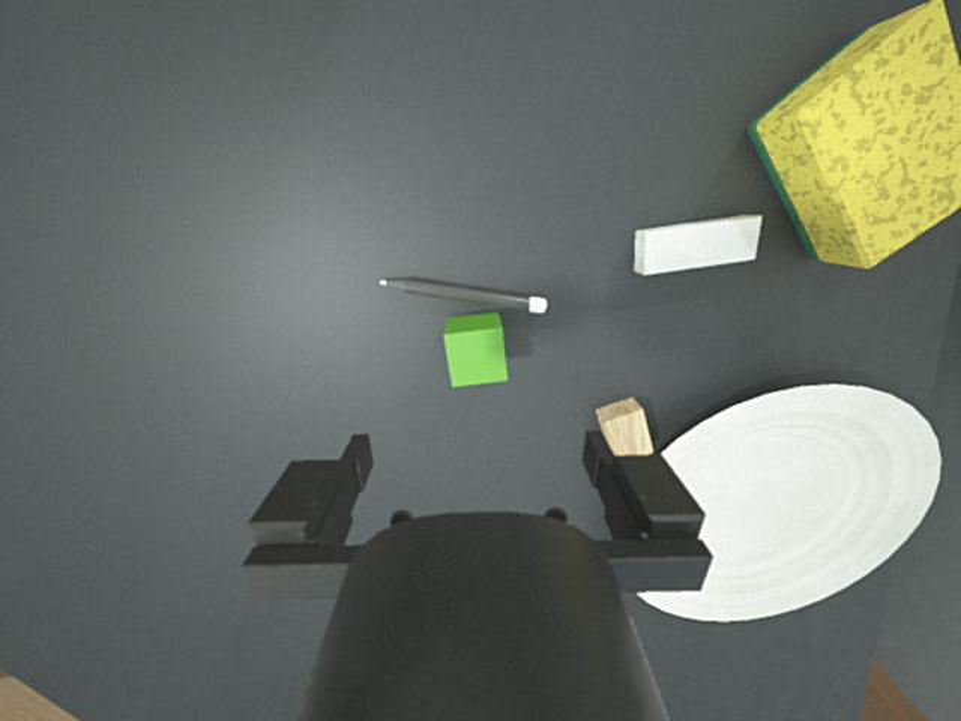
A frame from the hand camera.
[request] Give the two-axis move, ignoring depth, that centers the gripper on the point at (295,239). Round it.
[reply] left 0.11 m, up 0.06 m
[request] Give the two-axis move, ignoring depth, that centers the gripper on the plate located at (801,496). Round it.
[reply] right 0.28 m, down 0.15 m
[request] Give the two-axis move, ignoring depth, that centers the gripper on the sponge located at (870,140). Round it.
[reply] right 0.19 m, up 0.11 m
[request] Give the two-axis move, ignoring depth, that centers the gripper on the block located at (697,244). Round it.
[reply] right 0.13 m, up 0.06 m
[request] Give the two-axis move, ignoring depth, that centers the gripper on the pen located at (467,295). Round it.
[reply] left 0.01 m, up 0.03 m
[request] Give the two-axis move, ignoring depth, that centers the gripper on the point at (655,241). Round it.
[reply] right 0.11 m, up 0.06 m
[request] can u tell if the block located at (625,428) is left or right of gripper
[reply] right
